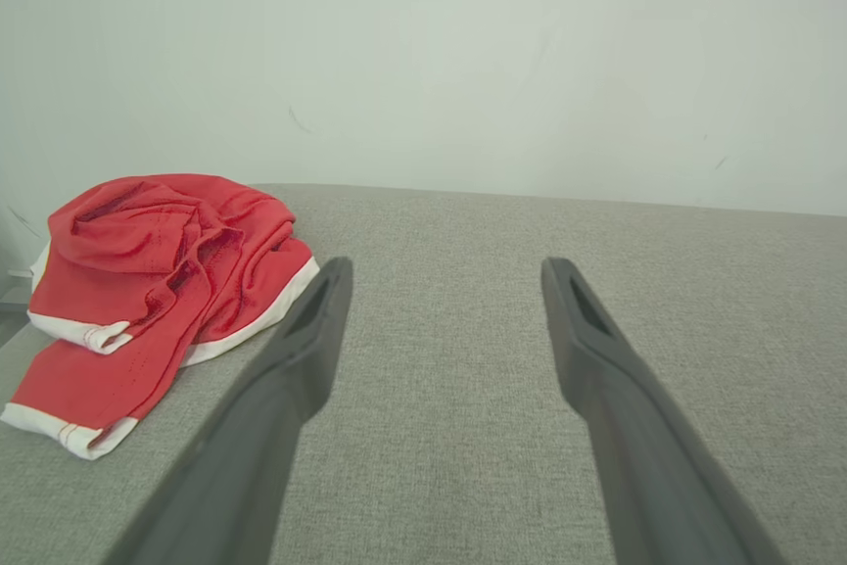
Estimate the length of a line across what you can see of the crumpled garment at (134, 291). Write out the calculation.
Actual span ~ 18.4 cm
Edges: (21, 380), (262, 192)
Span in pixels = sqrt((262 - 21)**2 + (380 - 192)**2) = 306 px
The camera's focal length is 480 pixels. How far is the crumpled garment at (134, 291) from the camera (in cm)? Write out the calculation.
Depth = focal length * actual span / span in pixels = 480 * 18.4 / 306 = 28.9 cm
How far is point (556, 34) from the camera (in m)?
0.550
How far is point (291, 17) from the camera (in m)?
0.552
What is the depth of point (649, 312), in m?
0.299
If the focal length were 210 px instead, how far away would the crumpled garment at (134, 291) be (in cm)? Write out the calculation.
Depth = focal length * actual span / span in pixels = 210 * 18.4 / 306 = 12.6 cm
